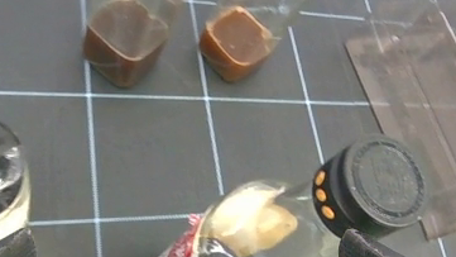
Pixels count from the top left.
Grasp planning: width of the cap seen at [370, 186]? 1.4 inches
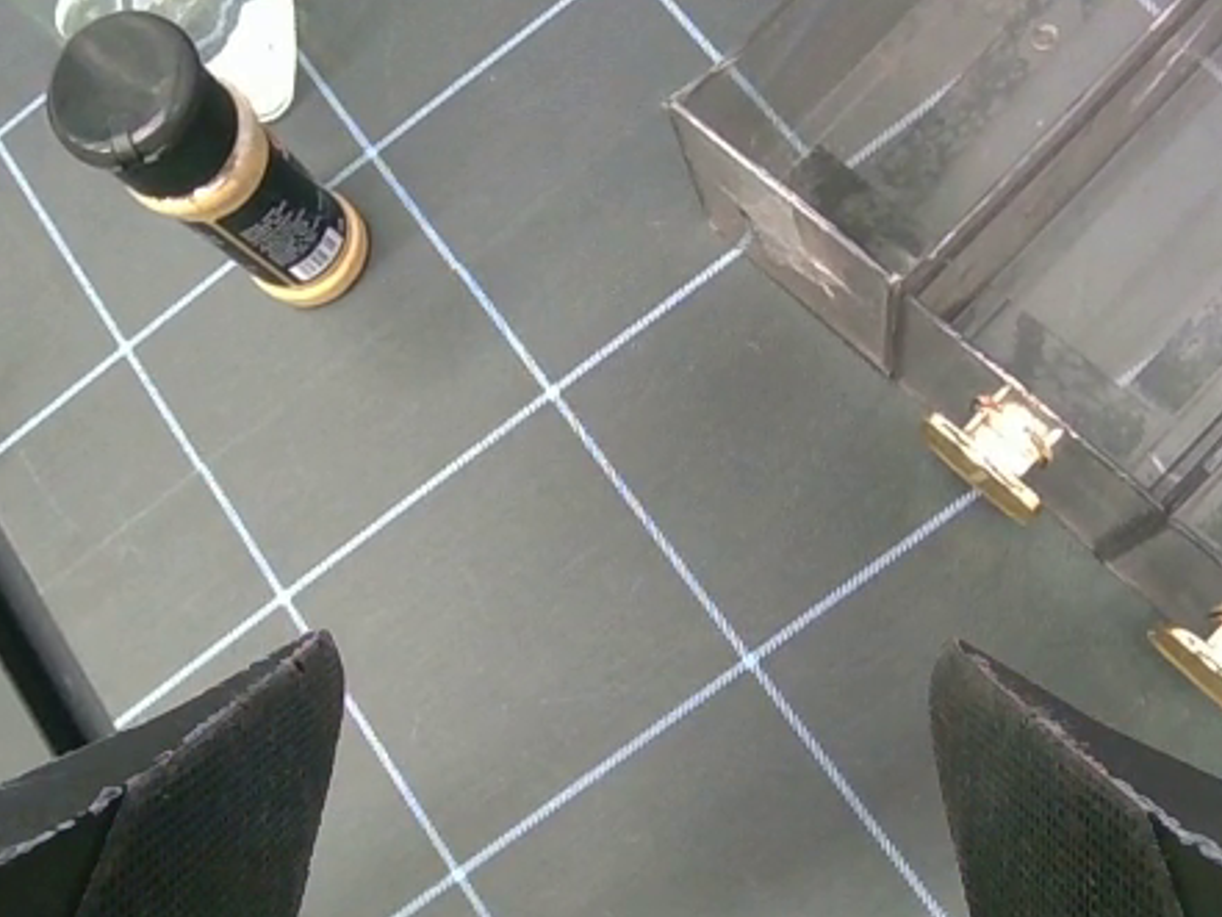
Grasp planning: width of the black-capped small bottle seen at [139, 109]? 1.4 inches
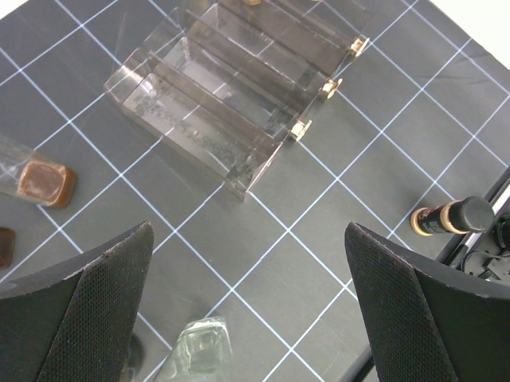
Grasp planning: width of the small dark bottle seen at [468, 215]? 1.4 inches
